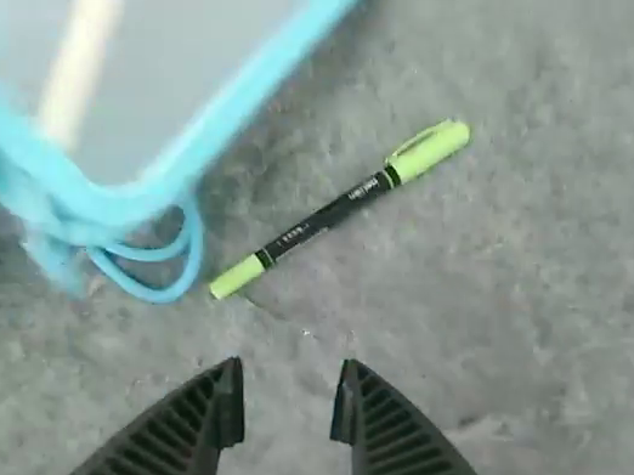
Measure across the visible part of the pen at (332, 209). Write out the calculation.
Actual size ≈ 14.3 cm
Opposite edges: (211, 288), (464, 125)
Size in the image = √((464 − 211)² + (288 − 125)²) = 301 px
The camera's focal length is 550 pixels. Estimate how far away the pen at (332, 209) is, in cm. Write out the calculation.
Distance = focal length × actual size / size in the image = 550 × 14.3 / 301 = 26.1 cm
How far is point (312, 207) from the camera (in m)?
0.26
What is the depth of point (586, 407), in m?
0.28
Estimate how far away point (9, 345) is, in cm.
24.6
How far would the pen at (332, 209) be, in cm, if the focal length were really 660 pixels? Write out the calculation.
Distance = focal length × actual size / size in the image = 660 × 14.3 / 301 = 31.4 cm
